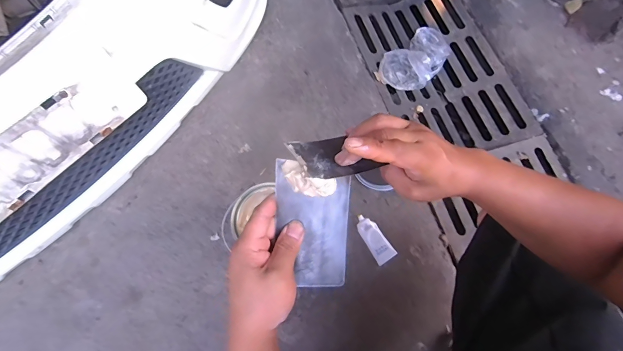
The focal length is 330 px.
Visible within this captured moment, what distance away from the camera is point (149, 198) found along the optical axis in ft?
2.952

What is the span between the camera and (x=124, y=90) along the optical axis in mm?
700

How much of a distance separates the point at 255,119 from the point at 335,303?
546mm

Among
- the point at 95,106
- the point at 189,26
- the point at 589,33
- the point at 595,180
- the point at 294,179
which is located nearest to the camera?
the point at 294,179

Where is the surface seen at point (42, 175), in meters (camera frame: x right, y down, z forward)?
(-0.543, 0.001, 0.675)

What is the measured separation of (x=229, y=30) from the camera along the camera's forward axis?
0.893m

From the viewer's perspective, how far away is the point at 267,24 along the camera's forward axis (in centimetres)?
108.2

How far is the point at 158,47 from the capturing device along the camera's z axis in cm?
73.4

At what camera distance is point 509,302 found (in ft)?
1.604

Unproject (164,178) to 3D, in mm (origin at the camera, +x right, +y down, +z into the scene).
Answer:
(-400, 8, 913)

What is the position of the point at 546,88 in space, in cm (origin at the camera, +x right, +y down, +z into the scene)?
(71.2, -26.4, 101.4)

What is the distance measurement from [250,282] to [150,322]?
659 millimetres

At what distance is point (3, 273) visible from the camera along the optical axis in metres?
0.814

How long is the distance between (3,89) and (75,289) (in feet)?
1.671

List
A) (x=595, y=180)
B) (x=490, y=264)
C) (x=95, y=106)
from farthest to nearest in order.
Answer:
(x=595, y=180)
(x=95, y=106)
(x=490, y=264)

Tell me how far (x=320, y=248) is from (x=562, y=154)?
93.8cm

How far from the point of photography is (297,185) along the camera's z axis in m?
0.305

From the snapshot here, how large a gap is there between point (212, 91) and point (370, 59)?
0.493 meters

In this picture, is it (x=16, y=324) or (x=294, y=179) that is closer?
(x=294, y=179)

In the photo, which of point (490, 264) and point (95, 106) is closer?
point (490, 264)

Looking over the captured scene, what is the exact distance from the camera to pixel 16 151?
2.029ft

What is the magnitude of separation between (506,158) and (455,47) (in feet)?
1.314
